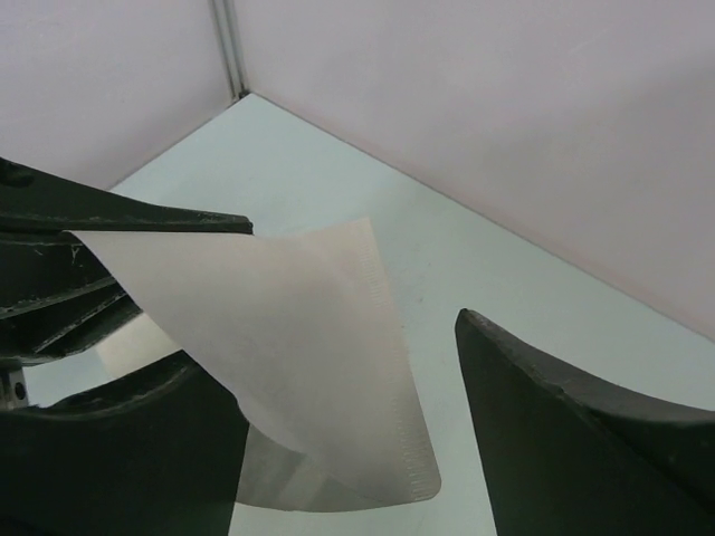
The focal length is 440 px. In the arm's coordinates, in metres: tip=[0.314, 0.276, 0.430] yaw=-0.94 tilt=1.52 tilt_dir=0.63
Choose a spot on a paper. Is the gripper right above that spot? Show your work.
Paper: at (288, 321)
Where the gripper would land: (358, 319)
Offset right in the picture ≈ -0.023 m
Offset up in the picture ≈ -0.006 m
Picture right, in the arm's axes = (cos(yaw), sin(yaw)) = (cos(-0.94), sin(-0.94)) = (0.590, -0.808)
Picture up, in the arm's axes = (-sin(yaw), cos(yaw)) = (0.808, 0.590)
Move = offset right × picture right + offset up × picture up = -0.023 × (0.590, -0.808) + (-0.006) × (0.808, 0.590) = (-0.018, 0.015) m
New position = tip + move = (0.314, 0.276) + (-0.018, 0.015) = (0.296, 0.291) m
Distance to move = √((-0.018)² + 0.015²) = 0.023 m
Lined up (within 0.02 m)? 0.023 ≥ 0.02, so no
